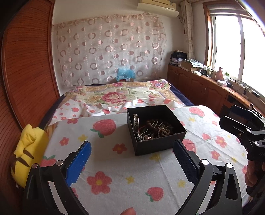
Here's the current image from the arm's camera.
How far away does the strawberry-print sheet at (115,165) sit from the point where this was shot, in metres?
Approximately 0.209 metres.

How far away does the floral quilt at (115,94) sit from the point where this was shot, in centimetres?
Depth: 116.3 centimetres.

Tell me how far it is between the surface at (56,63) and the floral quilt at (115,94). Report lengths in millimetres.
About 1612 millimetres apart.

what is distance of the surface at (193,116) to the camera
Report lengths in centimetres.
I'd estimate 35.7 centimetres.

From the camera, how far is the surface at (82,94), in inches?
I'd say 44.3 inches.

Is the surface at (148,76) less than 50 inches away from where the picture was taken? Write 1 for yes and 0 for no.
0

